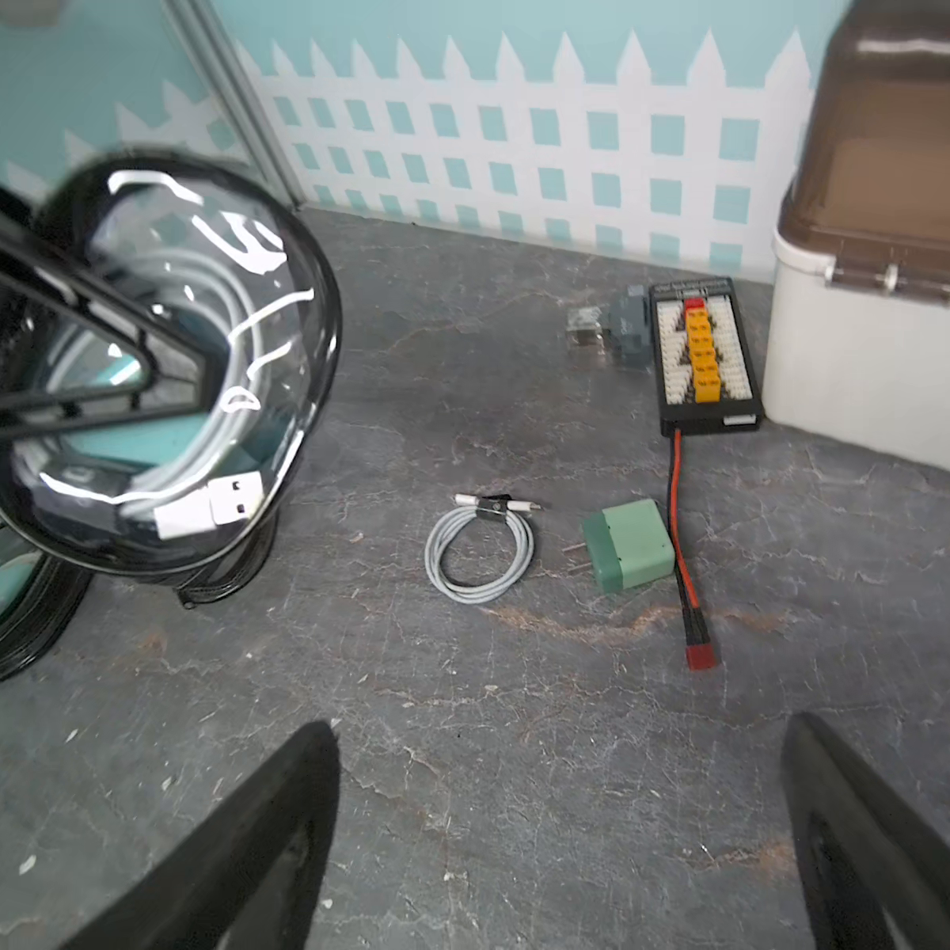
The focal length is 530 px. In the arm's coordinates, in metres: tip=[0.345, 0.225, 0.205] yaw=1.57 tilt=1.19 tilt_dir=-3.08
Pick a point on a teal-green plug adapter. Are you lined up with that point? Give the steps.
Teal-green plug adapter: at (626, 545)
Going straight down, the gripper lands at: (622, 883)
Gap right in the image ≈ 0.016 m
Gap up in the image ≈ 0.142 m
Image right, in the arm's axes = (cos(yaw), sin(yaw)) = (cos(1.57), sin(1.57)) = (0.001, 1.000)
Image up, in the arm's axes = (-sin(yaw), cos(yaw)) = (-1.000, 0.001)
Move = gap right × image right + gap up × image up = 0.016 × (0.001, 1.000) + 0.142 × (-1.000, 0.001) = (-0.142, 0.016) m
New position = tip + move = (0.345, 0.225) + (-0.142, 0.016) = (0.203, 0.241) m
Distance to move = √((-0.142)² + 0.016²) = 0.143 m
Lined up (within 0.02 m)? 0.143 ≥ 0.02, so no
